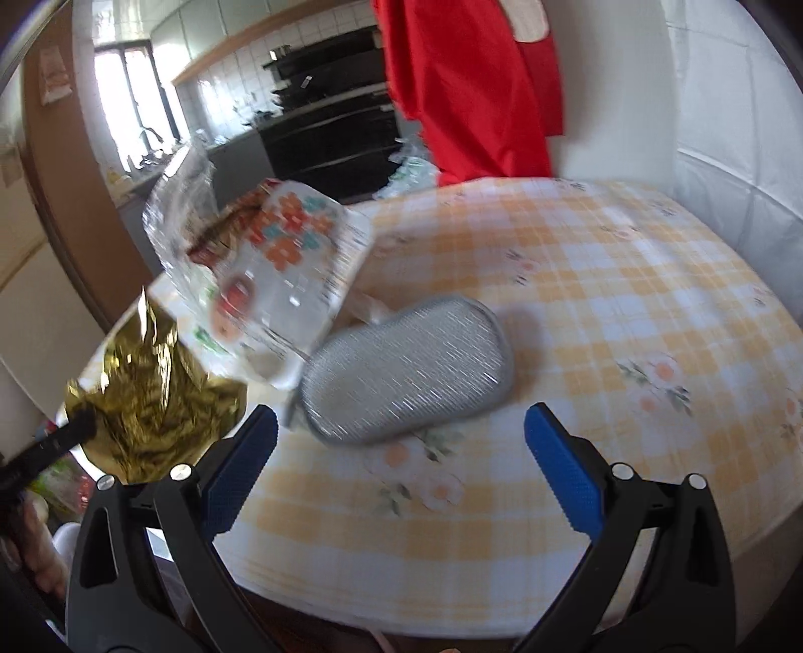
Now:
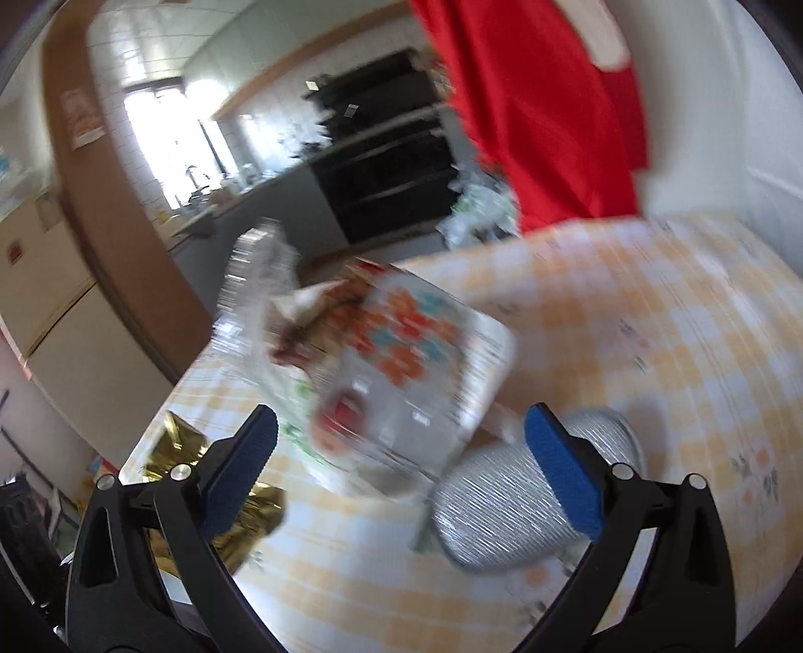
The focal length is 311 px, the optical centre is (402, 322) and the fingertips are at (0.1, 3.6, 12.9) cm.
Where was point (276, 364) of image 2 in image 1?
[191, 261]
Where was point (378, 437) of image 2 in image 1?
[260, 318]
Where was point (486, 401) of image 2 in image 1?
[349, 280]
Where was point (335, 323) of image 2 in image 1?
[238, 223]
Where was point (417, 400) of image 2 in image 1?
[293, 282]
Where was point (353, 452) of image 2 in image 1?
[242, 335]
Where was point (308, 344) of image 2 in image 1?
[216, 241]
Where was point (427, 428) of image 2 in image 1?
[301, 308]
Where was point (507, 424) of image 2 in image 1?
[375, 312]
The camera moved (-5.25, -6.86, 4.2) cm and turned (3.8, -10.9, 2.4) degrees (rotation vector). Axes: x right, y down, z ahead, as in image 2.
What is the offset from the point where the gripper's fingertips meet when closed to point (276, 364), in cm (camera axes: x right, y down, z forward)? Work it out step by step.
In image 1: (191, 261)
Lens distortion: too large to triangulate
Estimated depth ≈ 22.1 cm
Right of the camera ≈ -9.6 cm
Down from the camera ≈ 3.2 cm
From the fingertips = (right, down, depth) - fingertips = (-9.6, 3.2, 22.1) - (0.1, 3.6, 12.9) = (-9.7, -0.4, 9.2) cm
Is that point where the fingertips would close? no
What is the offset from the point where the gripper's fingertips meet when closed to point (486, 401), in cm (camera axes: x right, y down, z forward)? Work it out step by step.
In image 1: (349, 280)
Lens distortion: small
Corrected for the turn = (349, 280) rotated by (-3.8, 10.9, -2.4) degrees = (408, 302)
Shift in y = 302 - 401 = -99 px
Pixels from centre = 302 - 322 = -20 px
Depth = (focal length · move down - pixels from centre · move ahead) / shift = (311 · (-6.86) - (-20) · 4.2) / (-99) = (-2133.46 - (-84)) / (-99) = -2049.46 / (-99) = 20.7 cm
Right of the camera ≈ 5.9 cm
Down from the camera ≈ 5.5 cm
From the fingertips = (right, down, depth) - fingertips = (5.9, 5.5, 20.7) - (0.1, 3.6, 12.9) = (5.8, 1.9, 7.8) cm
Is that point where the fingertips would close? no
